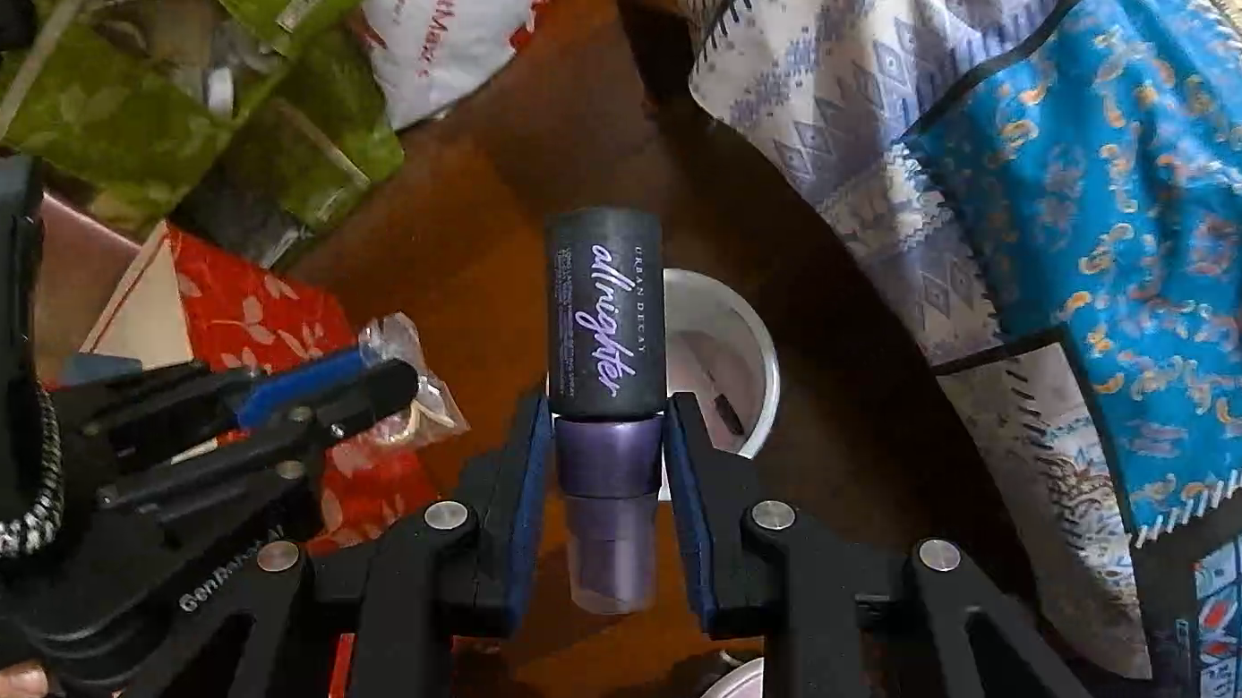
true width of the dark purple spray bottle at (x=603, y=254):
2 centimeters
